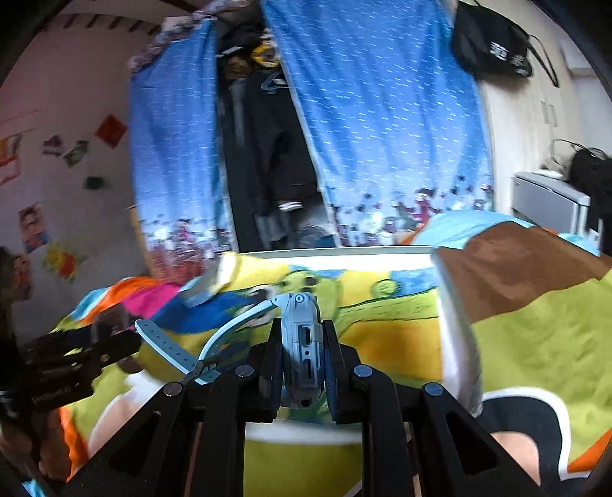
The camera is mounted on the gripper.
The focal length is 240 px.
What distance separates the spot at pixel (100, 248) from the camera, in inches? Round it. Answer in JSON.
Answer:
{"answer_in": 63}
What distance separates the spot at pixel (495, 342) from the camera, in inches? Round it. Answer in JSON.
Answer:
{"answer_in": 7}
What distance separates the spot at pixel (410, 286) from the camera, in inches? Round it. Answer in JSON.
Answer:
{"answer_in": 11}
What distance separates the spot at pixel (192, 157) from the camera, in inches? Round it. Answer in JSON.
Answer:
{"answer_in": 34}
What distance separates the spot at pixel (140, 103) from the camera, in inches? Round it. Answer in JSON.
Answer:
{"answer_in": 31}
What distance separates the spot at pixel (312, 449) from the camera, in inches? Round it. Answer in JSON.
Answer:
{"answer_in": 6}
